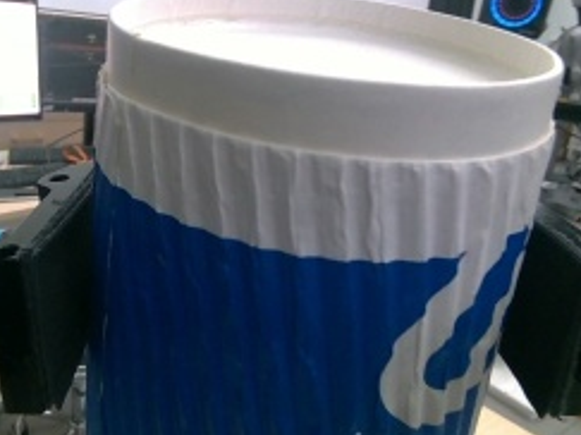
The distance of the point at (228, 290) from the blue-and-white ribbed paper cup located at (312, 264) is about 1.1 centimeters.
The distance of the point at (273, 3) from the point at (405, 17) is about 2.7 centimeters.
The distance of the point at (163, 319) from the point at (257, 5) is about 7.1 centimeters.
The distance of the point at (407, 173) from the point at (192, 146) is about 2.4 centimeters.
